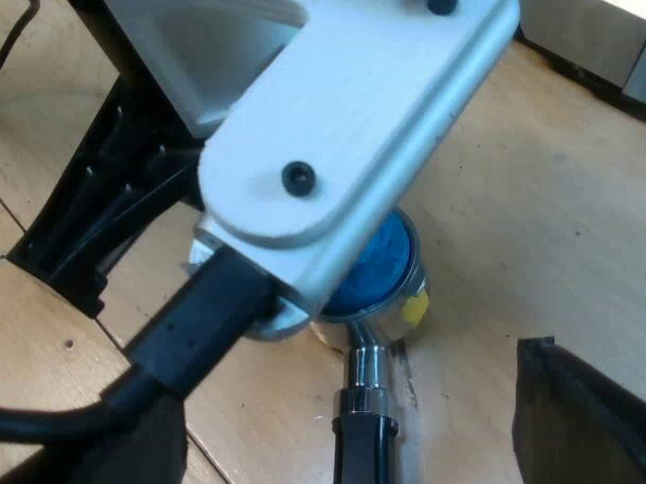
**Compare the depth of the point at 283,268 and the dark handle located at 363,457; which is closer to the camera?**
The point at 283,268 is in front.

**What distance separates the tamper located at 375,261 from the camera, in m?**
0.243 metres from the camera.

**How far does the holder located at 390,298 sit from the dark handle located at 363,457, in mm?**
Close to 58 millimetres.

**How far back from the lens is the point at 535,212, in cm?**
29.8 centimetres from the camera.

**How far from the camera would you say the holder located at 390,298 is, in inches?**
I'd estimate 9.4 inches.

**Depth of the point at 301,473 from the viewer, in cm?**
25.8 centimetres from the camera.

